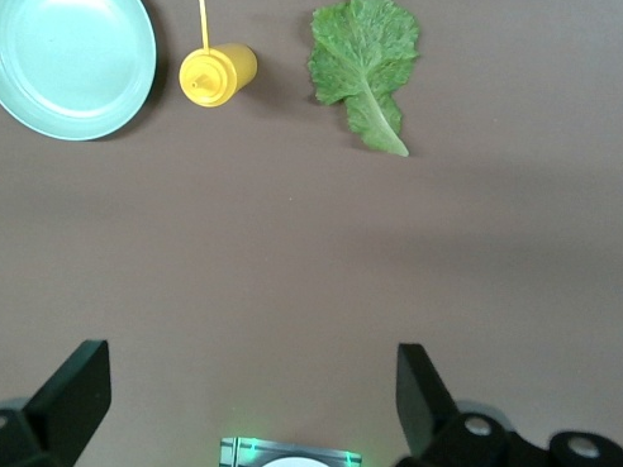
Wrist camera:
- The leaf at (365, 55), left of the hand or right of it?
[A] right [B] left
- A
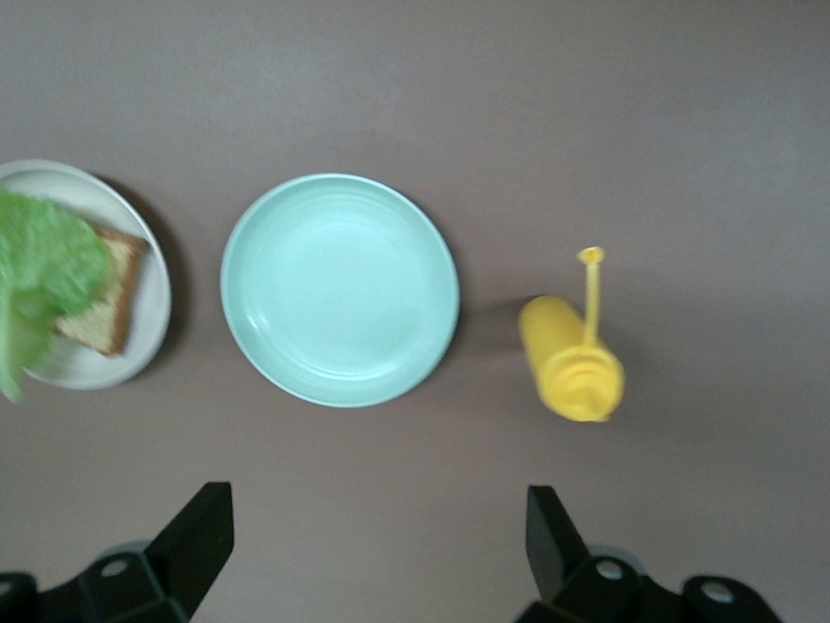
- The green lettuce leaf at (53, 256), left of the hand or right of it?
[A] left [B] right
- A
